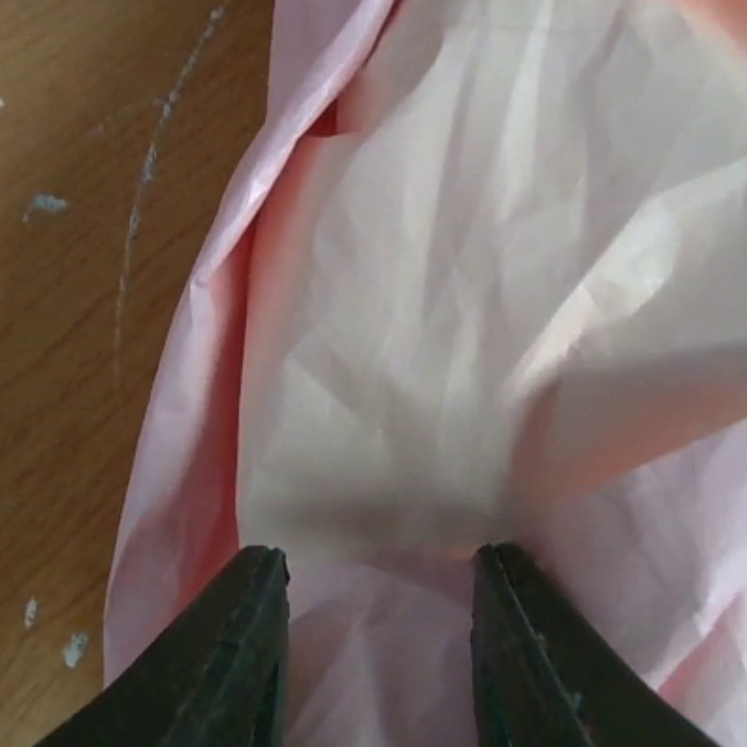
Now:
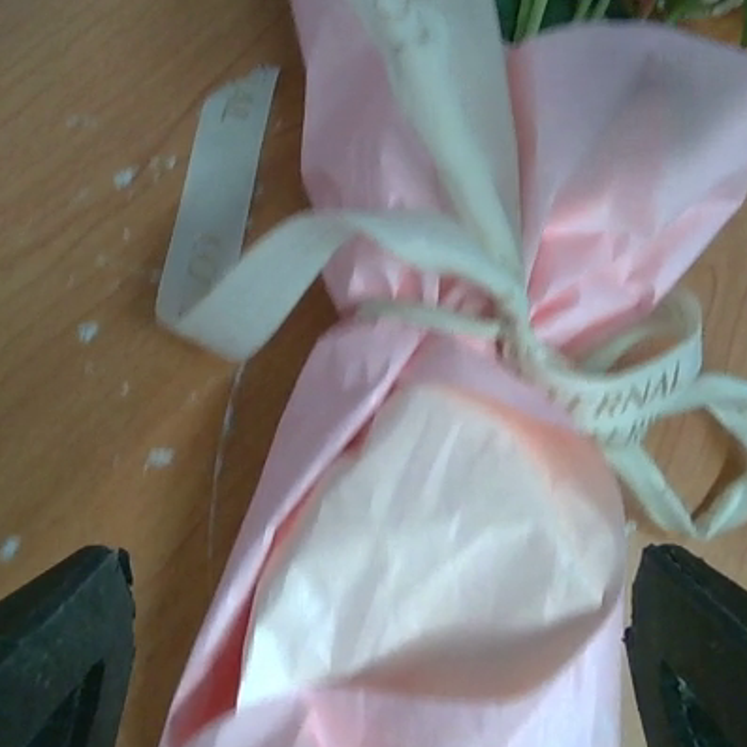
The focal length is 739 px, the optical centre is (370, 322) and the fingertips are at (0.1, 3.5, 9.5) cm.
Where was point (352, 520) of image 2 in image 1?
[373, 250]
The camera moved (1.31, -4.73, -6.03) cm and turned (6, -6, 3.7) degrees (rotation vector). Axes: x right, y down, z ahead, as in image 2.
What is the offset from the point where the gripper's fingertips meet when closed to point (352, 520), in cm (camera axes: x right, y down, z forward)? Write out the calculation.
Match in image 1: (373, 250)
Lens distortion: small
Corrected for the turn = (373, 250) rotated by (-6, 6, -3.7) degrees = (448, 325)
Disparity in y = 325 − 520 = -195 px
Pixels from centre = 325 − 322 = 3 px
Depth = (focal length × move down − pixels from centre × move ahead) ÷ disparity = (739 × (-4.73) − 3 × (-6.03)) ÷ (-195) = (-3495.47 − (-18.09)) ÷ (-195) = -3477.38 ÷ (-195) = 17.8 cm
Right of the camera = (x − centre x) × depth ÷ focal length = (352 − 370) × 17.8 ÷ 739 = -0.4 cm
Down from the camera = (y − centre y) × depth ÷ focal length = (520 − 322) × 17.8 ÷ 739 = 4.8 cm
Offset = (right, down, depth) − fingertips = (-0.4, 4.8, 17.8) − (0.1, 3.5, 9.5) = (-0.5, 1.3, 8.3) cm
Is that point where the fingertips would close? no
